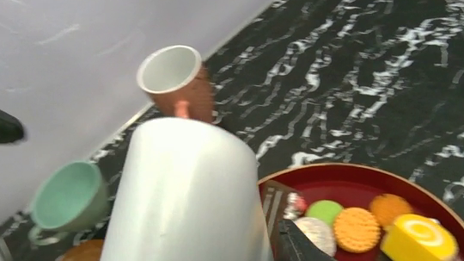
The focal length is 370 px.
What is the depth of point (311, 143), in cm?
47.7
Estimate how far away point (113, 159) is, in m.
0.546
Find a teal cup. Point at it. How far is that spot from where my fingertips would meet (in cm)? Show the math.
Where the fingertips would meet: pixel (230, 226), depth ≈ 14.9 cm
Teal cup: pixel (55, 214), depth ≈ 47.3 cm
Forward = object depth - fingertip depth = 47.3 - 14.9 = 32.4 cm
Right of the fingertips ≈ -24.1 cm
Down from the fingertips ≈ 2.4 cm
Straight-line distance = sqrt(forward^2 + right^2 + down^2) = sqrt(32.4^2 + (-24.1)^2 + 2.4^2) = 40.5 cm
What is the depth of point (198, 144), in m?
0.085
